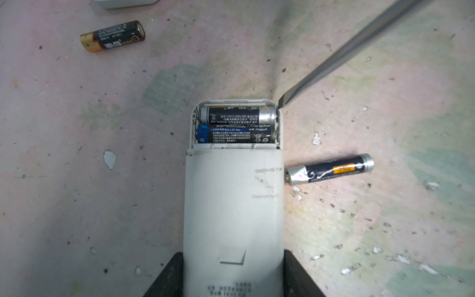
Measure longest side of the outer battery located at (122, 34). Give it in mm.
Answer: Maybe 44 millimeters.
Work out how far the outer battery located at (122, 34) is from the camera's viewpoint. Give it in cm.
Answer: The outer battery located at (122, 34) sits about 11.3 centimeters away.
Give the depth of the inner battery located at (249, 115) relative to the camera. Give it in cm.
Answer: Looks like 9.3 centimeters.
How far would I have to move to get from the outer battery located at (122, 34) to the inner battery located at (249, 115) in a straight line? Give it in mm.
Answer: Approximately 103 millimeters.
